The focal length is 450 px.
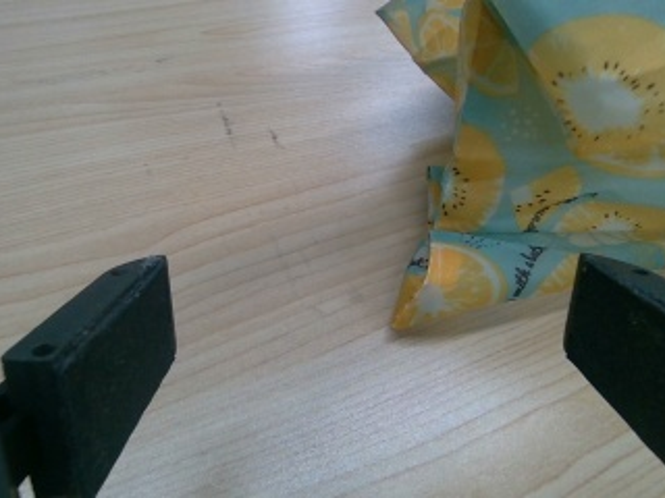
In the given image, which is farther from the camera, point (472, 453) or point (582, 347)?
point (472, 453)

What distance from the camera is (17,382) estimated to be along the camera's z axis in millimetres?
59

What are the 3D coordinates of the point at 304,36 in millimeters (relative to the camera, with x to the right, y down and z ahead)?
(-19, -141, 297)

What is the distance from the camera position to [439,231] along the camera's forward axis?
17.1 centimetres

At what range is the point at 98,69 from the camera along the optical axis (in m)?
0.258

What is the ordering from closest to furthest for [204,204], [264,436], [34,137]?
[264,436]
[204,204]
[34,137]

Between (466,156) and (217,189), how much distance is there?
10.8cm

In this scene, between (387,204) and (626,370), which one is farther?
(387,204)

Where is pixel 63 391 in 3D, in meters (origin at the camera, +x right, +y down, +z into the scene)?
(-0.037, 0.019, 0.060)

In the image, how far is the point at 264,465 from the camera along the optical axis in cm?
13.5

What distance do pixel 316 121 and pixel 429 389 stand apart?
0.150 m

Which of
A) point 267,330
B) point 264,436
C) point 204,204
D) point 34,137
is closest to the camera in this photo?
point 264,436

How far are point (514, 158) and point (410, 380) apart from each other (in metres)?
0.088

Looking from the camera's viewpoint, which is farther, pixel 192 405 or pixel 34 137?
pixel 34 137

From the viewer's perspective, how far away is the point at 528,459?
0.143 m

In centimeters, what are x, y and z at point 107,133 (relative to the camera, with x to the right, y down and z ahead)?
(-11.4, -5.8, 22.3)

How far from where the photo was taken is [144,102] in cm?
24.1

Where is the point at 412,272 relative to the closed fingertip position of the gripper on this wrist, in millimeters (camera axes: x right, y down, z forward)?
(23, 1, 54)

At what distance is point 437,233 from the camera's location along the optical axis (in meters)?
0.168

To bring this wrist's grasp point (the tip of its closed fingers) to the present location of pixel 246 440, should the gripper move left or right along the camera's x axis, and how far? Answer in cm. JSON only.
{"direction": "left", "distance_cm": 3.3}

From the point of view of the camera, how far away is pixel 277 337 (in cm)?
16.1

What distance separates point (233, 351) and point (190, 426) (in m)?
0.028

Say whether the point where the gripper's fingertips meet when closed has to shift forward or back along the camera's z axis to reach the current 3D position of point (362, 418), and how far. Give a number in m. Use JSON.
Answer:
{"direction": "forward", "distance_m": 0.032}

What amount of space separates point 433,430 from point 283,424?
4.8cm

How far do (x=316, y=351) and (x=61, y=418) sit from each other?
10.4 cm

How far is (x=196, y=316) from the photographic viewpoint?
164 mm

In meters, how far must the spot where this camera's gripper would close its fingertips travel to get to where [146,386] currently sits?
0.055
